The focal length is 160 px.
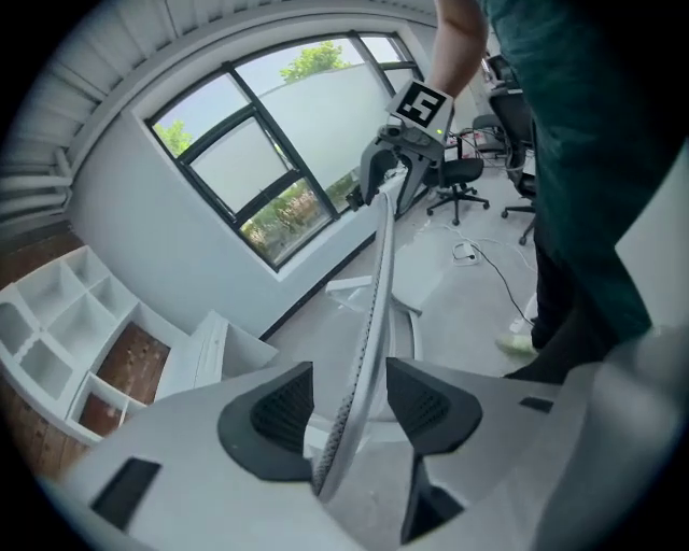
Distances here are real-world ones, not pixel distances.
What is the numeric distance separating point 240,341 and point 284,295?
607 mm

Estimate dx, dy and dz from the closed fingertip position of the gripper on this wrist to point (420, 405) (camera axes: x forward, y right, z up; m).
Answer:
(-0.051, 0.026, -0.006)

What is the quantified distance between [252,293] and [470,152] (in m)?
3.158

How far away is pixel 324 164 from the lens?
150.8 centimetres

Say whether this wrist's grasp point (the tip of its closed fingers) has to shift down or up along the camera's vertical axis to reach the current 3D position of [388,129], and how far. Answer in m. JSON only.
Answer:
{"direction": "up", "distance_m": 0.271}

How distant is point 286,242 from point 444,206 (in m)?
1.805

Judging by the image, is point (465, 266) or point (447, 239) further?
point (447, 239)

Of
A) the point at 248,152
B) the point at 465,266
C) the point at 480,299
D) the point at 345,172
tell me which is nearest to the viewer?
the point at 480,299

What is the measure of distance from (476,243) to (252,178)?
2080 millimetres

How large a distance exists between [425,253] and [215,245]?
1.785 metres

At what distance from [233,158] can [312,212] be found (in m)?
0.994

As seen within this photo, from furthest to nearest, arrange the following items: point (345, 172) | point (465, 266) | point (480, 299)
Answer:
point (345, 172), point (465, 266), point (480, 299)

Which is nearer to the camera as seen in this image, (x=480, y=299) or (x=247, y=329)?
(x=480, y=299)

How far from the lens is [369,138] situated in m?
1.575

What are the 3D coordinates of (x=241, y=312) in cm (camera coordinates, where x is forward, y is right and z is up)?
(143.6, -104.5, -35.7)

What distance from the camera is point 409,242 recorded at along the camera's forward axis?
59.36 inches

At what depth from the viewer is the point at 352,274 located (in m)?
1.657

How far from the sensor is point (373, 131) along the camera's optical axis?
1.554 m

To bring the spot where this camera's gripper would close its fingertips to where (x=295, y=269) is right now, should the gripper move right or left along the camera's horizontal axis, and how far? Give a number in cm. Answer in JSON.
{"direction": "left", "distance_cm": 50.9}

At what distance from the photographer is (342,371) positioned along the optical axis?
3.439 feet

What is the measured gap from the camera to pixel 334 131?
139.6 centimetres

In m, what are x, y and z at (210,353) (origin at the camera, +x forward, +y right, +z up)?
(0.731, -0.794, -0.449)

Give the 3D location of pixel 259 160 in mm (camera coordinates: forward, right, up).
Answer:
(1281, -849, 1142)

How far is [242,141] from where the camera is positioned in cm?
112.0

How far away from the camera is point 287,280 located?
155.1cm

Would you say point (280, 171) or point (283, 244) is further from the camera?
point (283, 244)

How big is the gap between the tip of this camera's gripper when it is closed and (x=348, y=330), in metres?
1.213
